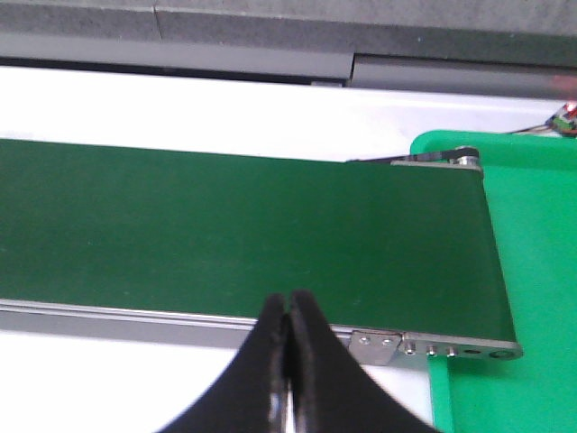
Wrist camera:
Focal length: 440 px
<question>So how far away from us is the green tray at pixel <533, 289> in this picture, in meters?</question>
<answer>0.393</answer>
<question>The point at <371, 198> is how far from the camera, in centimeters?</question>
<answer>36.6</answer>
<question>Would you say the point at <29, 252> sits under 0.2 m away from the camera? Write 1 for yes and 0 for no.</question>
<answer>0</answer>
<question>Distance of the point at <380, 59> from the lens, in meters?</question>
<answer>0.522</answer>
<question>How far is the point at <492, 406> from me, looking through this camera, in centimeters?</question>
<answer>33.8</answer>
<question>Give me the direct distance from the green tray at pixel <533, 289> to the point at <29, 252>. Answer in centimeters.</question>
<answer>41.5</answer>
